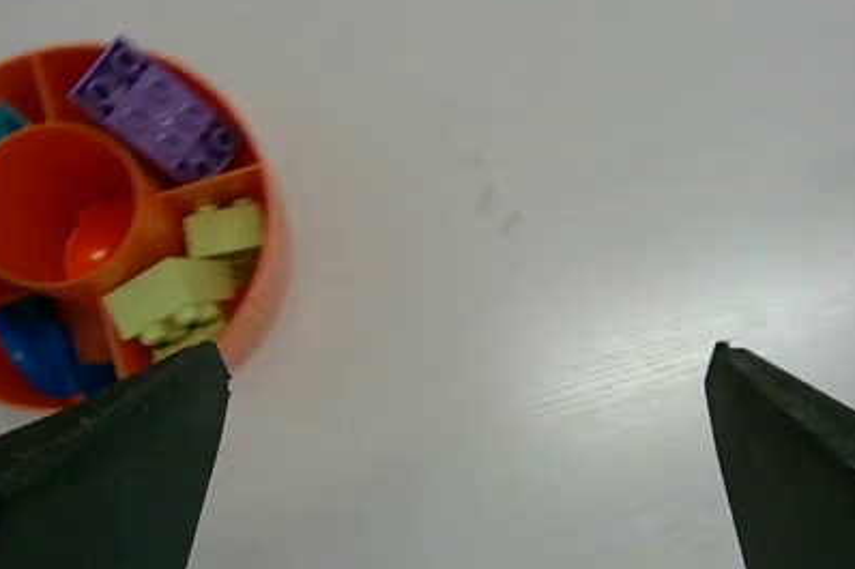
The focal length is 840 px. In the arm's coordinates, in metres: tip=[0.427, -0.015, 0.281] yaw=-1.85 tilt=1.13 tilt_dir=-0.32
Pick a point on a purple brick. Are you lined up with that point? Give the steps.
Purple brick: pixel (117, 69)
Going straight down, the gripper lands at: (442, 443)
Error right in the picture ≈ -0.130 m
Error up in the picture ≈ 0.139 m
Picture right, in the arm's axes = (cos(yaw), sin(yaw)) = (cos(-1.85), sin(-1.85)) = (-0.276, -0.961)
Picture up, in the arm's axes = (-sin(yaw), cos(yaw)) = (0.961, -0.276)
Move = error right * picture right + error up * picture up = -0.130 * (-0.276, -0.961) + 0.139 * (0.961, -0.276) = (0.169, 0.087) m
Target = tip + move = (0.427, -0.015) + (0.169, 0.087) = (0.596, 0.072) m
Distance to move = sqrt(0.169^2 + 0.087^2) = 0.190 m
Lined up (within 0.02 m)? 0.190 >= 0.02, so no
